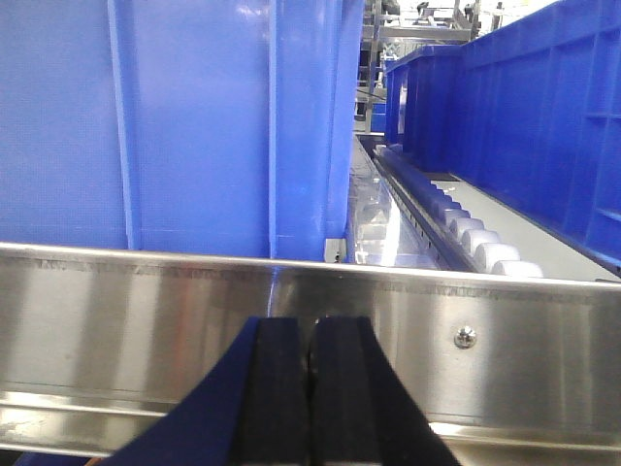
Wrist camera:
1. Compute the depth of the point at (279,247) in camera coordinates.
approximately 229 mm
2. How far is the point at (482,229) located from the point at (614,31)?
approximately 200 mm
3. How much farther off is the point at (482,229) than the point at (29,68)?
approximately 214 mm
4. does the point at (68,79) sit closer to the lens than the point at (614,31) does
yes
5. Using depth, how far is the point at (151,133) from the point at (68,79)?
approximately 39 mm
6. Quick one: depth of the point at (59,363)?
approximately 230 mm
